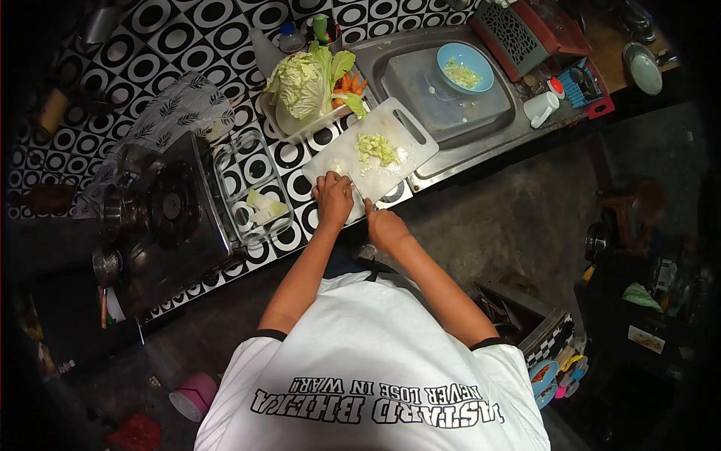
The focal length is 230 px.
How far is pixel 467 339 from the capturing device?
1.020 ft

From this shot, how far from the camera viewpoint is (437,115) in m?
0.553

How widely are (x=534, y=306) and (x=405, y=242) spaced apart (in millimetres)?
883

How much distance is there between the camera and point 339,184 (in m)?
0.519

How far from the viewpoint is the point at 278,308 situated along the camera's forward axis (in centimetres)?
35.0

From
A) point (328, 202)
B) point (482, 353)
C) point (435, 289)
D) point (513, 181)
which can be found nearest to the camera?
point (482, 353)

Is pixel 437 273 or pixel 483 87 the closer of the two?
pixel 437 273

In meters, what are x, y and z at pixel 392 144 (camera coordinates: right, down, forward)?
(0.080, -0.211, 0.566)

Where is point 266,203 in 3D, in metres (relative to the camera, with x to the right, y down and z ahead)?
(-0.252, -0.061, 0.576)

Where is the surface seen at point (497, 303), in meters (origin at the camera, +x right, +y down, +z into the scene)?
(0.808, 0.456, 1.146)

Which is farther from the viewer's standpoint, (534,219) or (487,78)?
(534,219)

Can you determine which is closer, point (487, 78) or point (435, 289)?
point (435, 289)

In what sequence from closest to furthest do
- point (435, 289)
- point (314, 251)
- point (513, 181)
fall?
point (435, 289) < point (314, 251) < point (513, 181)

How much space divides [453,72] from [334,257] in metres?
0.751

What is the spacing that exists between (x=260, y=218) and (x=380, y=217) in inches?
12.99

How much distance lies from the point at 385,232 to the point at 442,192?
3.551 feet

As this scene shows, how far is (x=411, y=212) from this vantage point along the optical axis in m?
1.393

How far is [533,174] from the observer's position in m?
1.381

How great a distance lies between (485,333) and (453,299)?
8.3 centimetres

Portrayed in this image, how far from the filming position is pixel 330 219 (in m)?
0.503

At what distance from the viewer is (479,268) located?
1.417 m

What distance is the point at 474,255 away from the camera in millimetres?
1418

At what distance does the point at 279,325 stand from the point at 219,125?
0.617m
